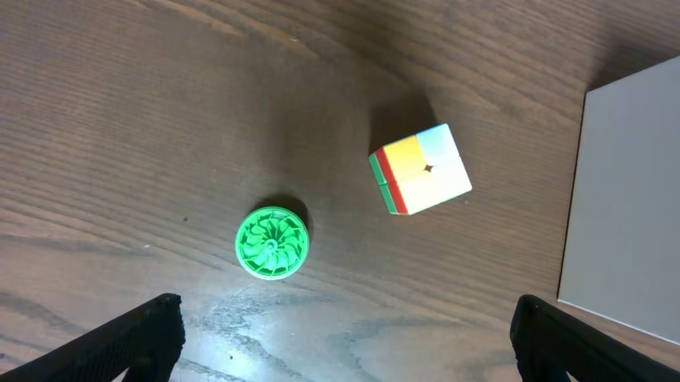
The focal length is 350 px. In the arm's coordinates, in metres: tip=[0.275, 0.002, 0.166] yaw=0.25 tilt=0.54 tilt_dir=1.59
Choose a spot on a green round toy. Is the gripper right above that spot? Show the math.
Green round toy: at (272, 237)
Going straight down, the gripper lands at: (309, 250)
Error right in the picture ≈ -0.027 m
Error up in the picture ≈ 0.012 m
Picture right, in the arm's axes = (cos(yaw), sin(yaw)) = (cos(0.25), sin(0.25)) = (0.969, 0.247)
Picture up, in the arm's axes = (-sin(yaw), cos(yaw)) = (-0.247, 0.969)
Move = error right · picture right + error up · picture up = -0.027 · (0.969, 0.247) + 0.012 · (-0.247, 0.969) = (-0.029, 0.005) m
Goal = tip + move = (0.275, 0.002) + (-0.029, 0.005) = (0.246, 0.007) m
Length of the move = √((-0.029)² + 0.005²) = 0.029 m
Lined up (within 0.02 m)? 0.029 ≥ 0.02, so no
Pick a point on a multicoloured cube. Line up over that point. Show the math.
Multicoloured cube: at (417, 165)
Going straight down, the gripper lands at: (309, 250)
Error right in the picture ≈ 0.067 m
Error up in the picture ≈ 0.062 m
Picture right, in the arm's axes = (cos(yaw), sin(yaw)) = (cos(0.25), sin(0.25)) = (0.969, 0.247)
Picture up, in the arm's axes = (-sin(yaw), cos(yaw)) = (-0.247, 0.969)
Move = error right · picture right + error up · picture up = 0.067 · (0.969, 0.247) + 0.062 · (-0.247, 0.969) = (0.050, 0.077) m
Goal = tip + move = (0.275, 0.002) + (0.050, 0.077) = (0.325, 0.079) m
Length of the move = √(0.050² + 0.077²) = 0.092 m
Lined up to begin with (within 0.02 m)? 0.092 ≥ 0.02, so no
